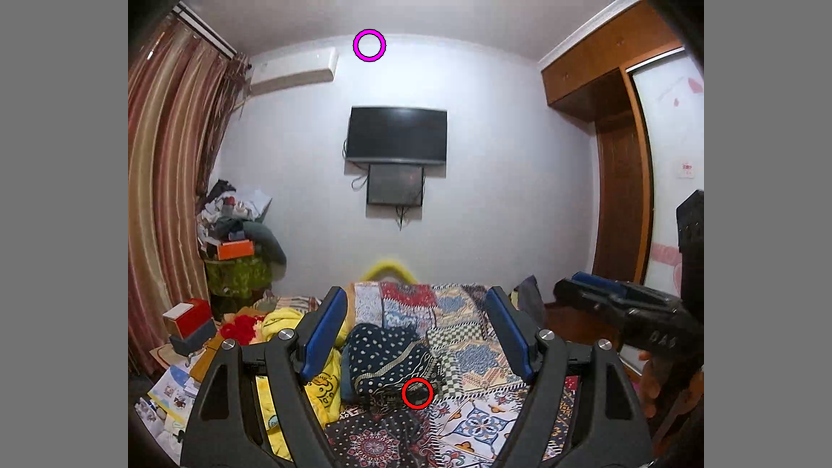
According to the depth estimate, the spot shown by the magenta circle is 1.41 meters from the camera.
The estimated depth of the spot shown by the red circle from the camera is 0.39 meters.
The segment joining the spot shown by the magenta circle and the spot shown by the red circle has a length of 2.29 meters.
